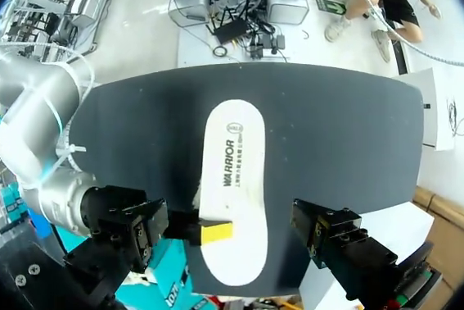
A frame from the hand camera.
the insole at (232, 186) - width:
69 mm
more distant: the insole at (232, 186) or the shoe at (335, 29):
the shoe
